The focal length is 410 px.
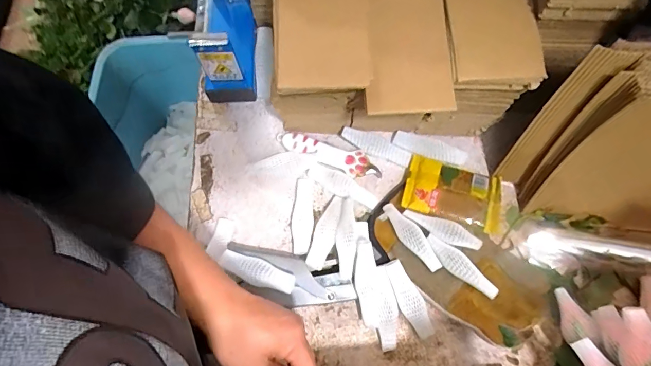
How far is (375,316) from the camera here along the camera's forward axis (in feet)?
1.430

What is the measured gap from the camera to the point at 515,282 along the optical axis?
456mm

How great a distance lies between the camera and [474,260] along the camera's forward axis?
47.0 centimetres

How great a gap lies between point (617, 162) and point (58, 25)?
2111mm

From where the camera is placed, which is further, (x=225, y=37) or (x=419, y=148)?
(x=419, y=148)

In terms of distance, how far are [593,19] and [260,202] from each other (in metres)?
0.391

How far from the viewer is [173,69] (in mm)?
1352

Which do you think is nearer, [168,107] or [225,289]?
[225,289]

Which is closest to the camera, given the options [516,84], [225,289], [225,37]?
[225,289]

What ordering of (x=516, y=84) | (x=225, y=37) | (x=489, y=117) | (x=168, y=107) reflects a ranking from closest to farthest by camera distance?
(x=516, y=84) < (x=225, y=37) < (x=489, y=117) < (x=168, y=107)

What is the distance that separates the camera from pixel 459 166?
0.504 meters

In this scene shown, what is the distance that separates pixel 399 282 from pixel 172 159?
113.9 cm

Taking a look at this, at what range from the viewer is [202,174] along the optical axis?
51.7cm

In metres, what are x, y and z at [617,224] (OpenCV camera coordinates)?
(0.339, 0.049, 0.474)

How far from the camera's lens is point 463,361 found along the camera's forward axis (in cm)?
44.9

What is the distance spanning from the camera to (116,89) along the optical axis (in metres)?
1.427

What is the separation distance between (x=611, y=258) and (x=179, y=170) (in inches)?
49.14

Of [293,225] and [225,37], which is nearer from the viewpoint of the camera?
[225,37]

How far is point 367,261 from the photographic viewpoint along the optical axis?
17.48 inches

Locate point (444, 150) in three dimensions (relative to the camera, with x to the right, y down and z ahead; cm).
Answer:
(14.7, -4.0, 50.5)

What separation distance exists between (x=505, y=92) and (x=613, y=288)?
26.2cm

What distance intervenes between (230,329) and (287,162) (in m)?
0.229

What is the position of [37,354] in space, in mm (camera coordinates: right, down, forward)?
(-99, 59, 140)
